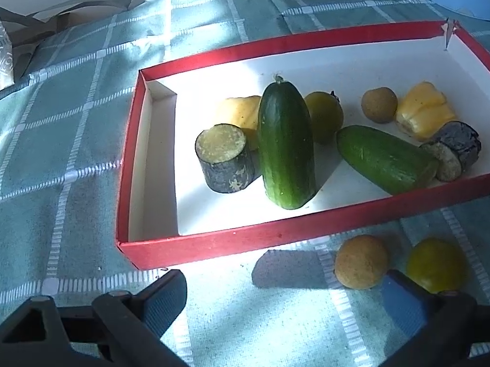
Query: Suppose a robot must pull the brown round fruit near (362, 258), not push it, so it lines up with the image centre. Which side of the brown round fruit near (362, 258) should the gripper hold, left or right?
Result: left
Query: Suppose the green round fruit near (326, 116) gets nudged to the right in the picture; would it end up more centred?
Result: no
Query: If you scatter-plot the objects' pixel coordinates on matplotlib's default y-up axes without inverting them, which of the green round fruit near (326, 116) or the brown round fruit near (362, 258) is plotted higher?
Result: the brown round fruit
